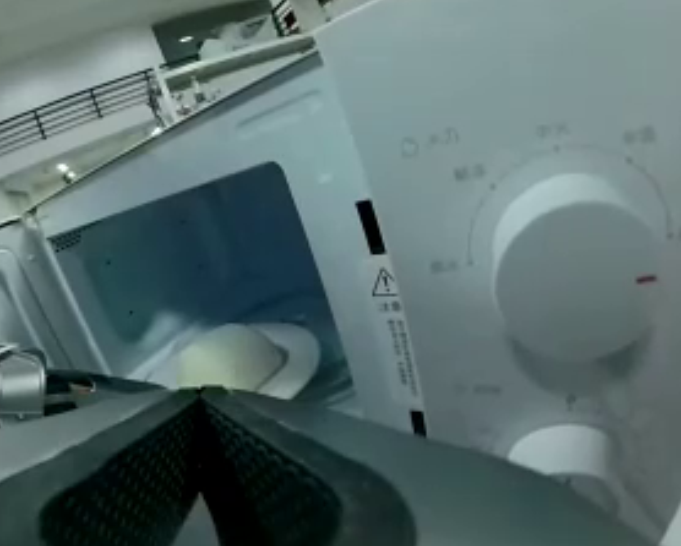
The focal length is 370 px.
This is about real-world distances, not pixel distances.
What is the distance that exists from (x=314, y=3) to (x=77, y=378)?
177.51 inches

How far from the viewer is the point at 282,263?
1.530ft

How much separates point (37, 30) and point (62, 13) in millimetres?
289

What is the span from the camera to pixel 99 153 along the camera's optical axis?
4.40 m

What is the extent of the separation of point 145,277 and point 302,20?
4157 millimetres

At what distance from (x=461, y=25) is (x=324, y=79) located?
0.184ft

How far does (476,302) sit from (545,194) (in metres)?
0.04

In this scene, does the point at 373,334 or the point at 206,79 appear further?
the point at 206,79

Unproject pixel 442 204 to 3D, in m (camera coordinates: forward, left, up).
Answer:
(0.100, -0.027, 0.017)

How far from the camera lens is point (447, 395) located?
13.5 centimetres

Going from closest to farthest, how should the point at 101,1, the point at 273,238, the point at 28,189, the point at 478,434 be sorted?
the point at 478,434 → the point at 273,238 → the point at 101,1 → the point at 28,189

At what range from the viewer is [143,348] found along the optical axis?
1.227 ft

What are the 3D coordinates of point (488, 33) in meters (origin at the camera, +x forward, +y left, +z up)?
(0.075, -0.036, 0.050)

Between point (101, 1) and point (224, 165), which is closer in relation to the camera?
point (224, 165)

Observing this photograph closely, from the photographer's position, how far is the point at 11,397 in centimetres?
13.8

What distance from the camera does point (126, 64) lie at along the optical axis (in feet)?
12.70

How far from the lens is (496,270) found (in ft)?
0.29

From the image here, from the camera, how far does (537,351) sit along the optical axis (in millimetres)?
92

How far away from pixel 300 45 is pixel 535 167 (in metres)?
3.94

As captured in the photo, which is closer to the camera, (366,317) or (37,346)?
(366,317)

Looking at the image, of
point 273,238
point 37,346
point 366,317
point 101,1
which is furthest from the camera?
point 101,1

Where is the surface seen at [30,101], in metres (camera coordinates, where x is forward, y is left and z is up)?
(3.402, 4.021, 2.270)

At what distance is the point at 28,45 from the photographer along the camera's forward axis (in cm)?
205.0
